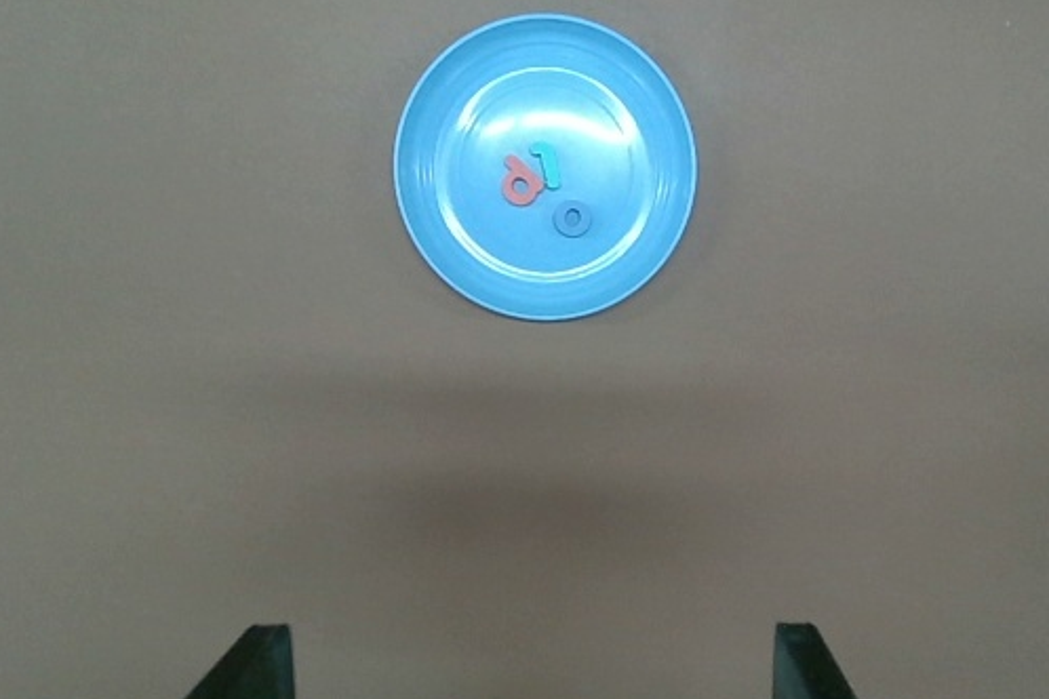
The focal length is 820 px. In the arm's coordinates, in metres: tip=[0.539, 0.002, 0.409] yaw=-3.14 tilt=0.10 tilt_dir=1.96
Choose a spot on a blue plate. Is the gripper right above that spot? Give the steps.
Blue plate: pixel (546, 165)
Going straight down, the gripper lands at: (549, 318)
Gap right in the image: about 0.001 m
Gap up in the image: about 0.103 m
Image right, in the arm's axes = (cos(yaw), sin(yaw)) = (cos(-3.14), sin(-3.14)) = (-1.000, -0.002)
Image up, in the arm's axes = (-sin(yaw), cos(yaw)) = (0.002, -1.000)
Move = gap right * image right + gap up * image up = 0.001 * (-1.000, -0.002) + 0.103 * (0.002, -1.000) = (-0.001, -0.103) m
New position = tip + move = (0.539, 0.002) + (-0.001, -0.103) = (0.538, -0.101) m
Distance to move = sqrt((-0.001)^2 + (-0.103)^2) = 0.103 m
Lined up (within 0.02 m)? 0.103 >= 0.02, so no
